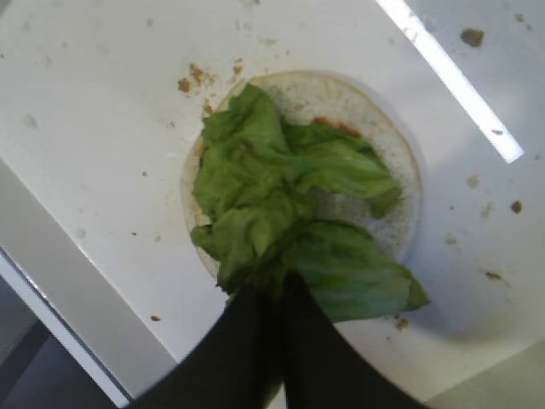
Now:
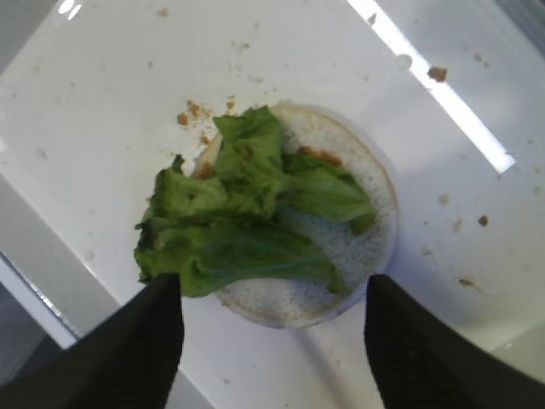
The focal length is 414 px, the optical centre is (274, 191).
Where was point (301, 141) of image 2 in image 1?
[315, 111]
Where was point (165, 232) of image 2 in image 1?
moved
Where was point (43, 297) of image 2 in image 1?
[28, 276]
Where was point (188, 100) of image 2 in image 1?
[191, 64]
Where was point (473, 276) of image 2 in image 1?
[502, 269]
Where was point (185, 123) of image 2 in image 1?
[187, 89]
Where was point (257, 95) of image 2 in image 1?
[268, 59]
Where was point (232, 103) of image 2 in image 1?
[239, 67]
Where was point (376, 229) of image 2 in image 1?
[397, 213]
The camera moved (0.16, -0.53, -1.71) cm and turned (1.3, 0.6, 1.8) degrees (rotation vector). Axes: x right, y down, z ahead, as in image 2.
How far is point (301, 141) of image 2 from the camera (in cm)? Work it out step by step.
In image 1: (315, 111)
Lens distortion: small
Corrected for the turn = (315, 111) rotated by (-1.3, -0.6, -1.8) degrees = (308, 120)
Disparity in y = 120 - 141 = -21 px
Pixels from centre = 120 - 191 = -71 px
Depth = (focal length * move down - pixels from centre * move ahead) / disparity = (414 * (-0.53) - (-71) * (-1.71)) / (-21) = (-219.42 - 121.41) / (-21) = -340.83 / (-21) = 16.2 cm
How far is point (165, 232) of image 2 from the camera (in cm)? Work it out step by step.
In image 1: it moved, so can't triangulate
Depth ~ 15.4 cm
